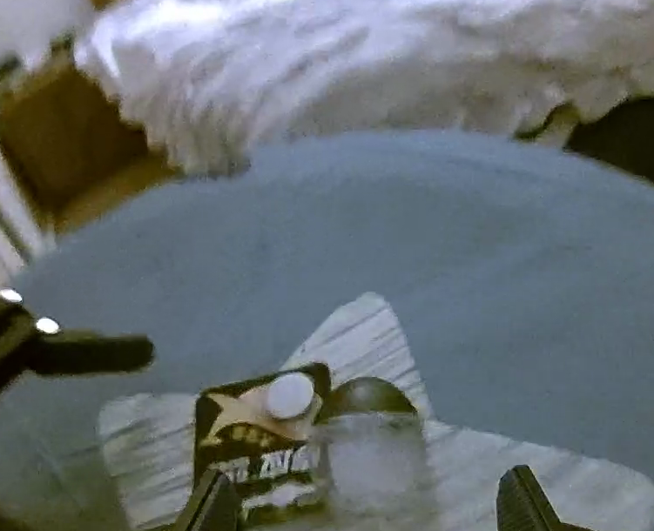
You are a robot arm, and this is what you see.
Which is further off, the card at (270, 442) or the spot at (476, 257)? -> spot at (476, 257)
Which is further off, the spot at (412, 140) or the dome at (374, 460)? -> spot at (412, 140)
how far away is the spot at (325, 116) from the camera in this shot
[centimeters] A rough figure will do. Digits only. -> 56
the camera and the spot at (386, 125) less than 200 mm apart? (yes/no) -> no
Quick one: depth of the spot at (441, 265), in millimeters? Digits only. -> 246
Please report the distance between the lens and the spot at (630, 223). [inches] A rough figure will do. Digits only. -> 9
